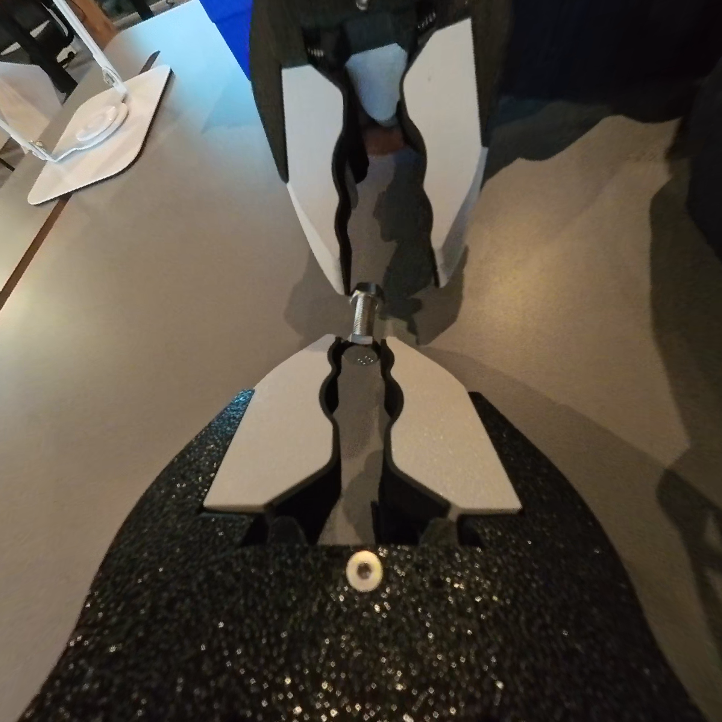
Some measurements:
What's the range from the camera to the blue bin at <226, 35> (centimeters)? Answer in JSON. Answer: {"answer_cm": 29.4}
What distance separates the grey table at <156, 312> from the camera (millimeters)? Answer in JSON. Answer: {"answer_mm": 227}
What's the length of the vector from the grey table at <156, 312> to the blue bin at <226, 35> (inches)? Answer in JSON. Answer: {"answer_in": 11.3}
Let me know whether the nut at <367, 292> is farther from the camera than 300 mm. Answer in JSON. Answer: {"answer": false}
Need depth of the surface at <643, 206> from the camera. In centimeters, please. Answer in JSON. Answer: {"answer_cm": 15.5}
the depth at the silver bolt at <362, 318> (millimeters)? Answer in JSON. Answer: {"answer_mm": 142}
